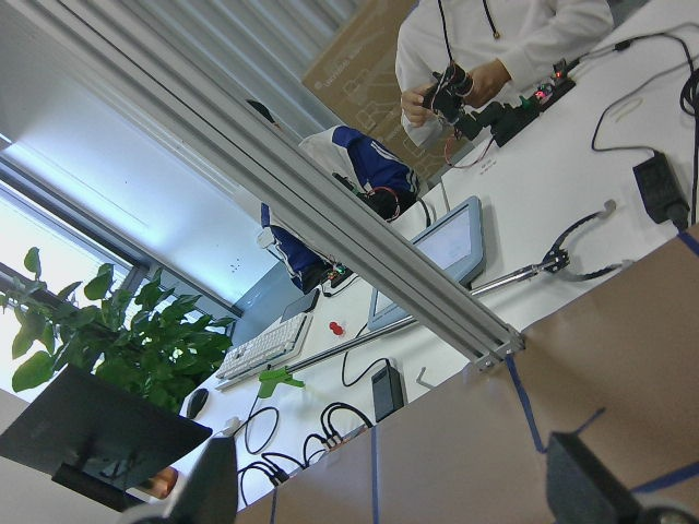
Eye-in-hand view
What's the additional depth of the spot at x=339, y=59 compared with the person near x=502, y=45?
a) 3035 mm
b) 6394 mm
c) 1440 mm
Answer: c
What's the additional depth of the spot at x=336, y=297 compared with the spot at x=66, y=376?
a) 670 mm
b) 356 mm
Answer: b
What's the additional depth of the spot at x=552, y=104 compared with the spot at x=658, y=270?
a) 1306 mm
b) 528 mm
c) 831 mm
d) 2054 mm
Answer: b
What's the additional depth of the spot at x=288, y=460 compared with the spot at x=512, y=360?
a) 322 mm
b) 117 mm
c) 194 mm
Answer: a
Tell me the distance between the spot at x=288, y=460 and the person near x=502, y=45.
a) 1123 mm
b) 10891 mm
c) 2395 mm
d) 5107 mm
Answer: a
